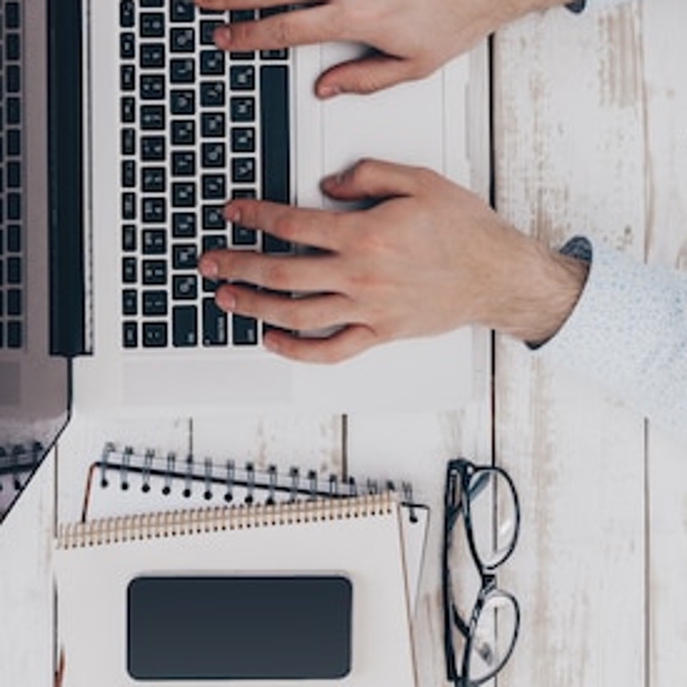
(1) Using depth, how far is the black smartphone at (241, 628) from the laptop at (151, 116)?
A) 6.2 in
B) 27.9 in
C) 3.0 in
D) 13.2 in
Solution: D
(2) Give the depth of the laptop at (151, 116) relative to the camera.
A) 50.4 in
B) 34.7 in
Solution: A
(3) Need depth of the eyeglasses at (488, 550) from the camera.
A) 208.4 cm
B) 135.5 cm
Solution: B
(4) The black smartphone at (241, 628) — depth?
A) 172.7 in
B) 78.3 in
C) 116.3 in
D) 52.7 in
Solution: D
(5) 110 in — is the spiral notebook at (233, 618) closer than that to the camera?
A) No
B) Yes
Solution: B
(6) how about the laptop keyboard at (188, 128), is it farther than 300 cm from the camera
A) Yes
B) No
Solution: B
